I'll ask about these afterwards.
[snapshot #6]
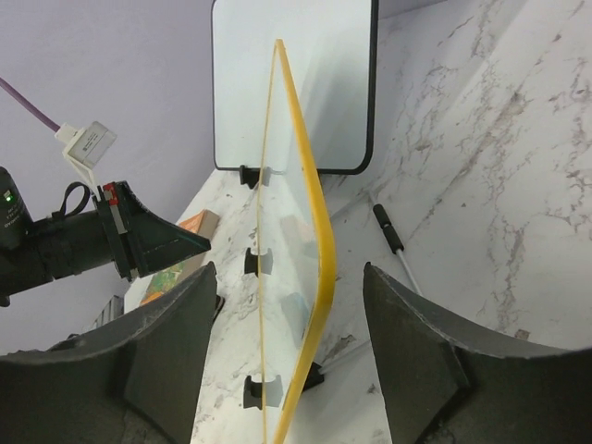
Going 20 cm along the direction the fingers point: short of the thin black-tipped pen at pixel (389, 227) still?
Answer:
No
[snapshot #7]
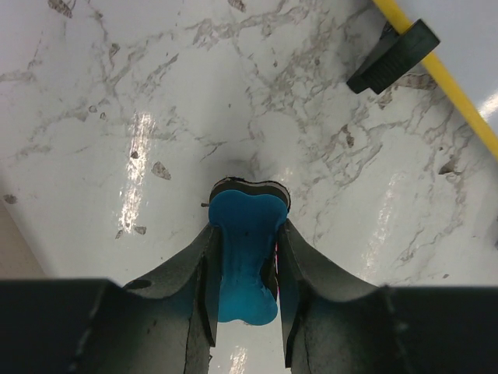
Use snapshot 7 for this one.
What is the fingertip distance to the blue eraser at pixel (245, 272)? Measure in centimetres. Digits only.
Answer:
2.3
